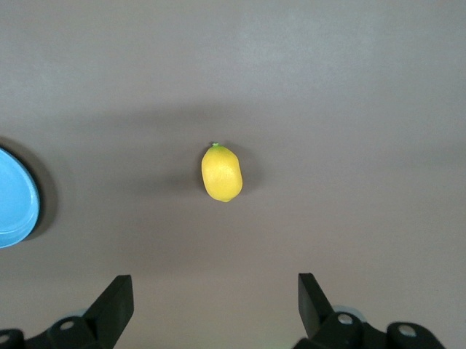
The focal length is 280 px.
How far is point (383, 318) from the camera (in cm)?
55.0
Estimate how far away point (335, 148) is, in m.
0.45
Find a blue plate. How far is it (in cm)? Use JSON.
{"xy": [20, 205], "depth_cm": 48.0}
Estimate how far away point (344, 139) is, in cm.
44.8
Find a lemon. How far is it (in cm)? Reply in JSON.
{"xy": [222, 178], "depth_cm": 41.5}
